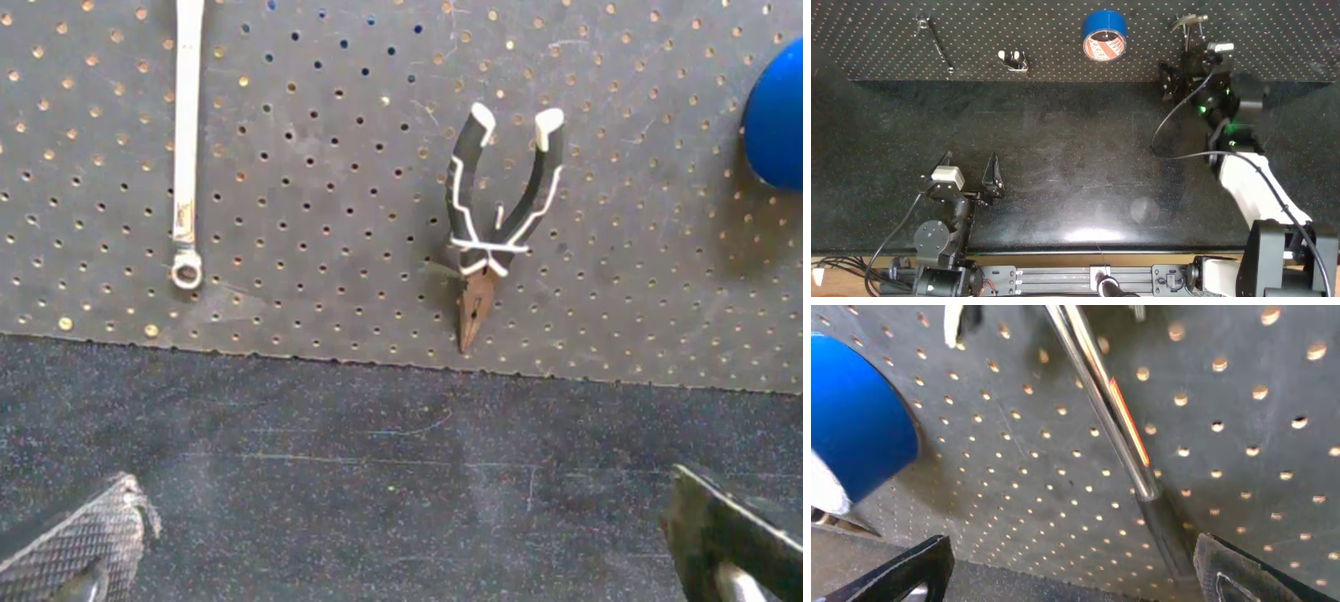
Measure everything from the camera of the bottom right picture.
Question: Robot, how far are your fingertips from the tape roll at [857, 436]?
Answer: 13.5 cm

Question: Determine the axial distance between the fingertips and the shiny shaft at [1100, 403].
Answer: 4.4 cm

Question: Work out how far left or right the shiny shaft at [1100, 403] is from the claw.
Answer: 0.7 cm right

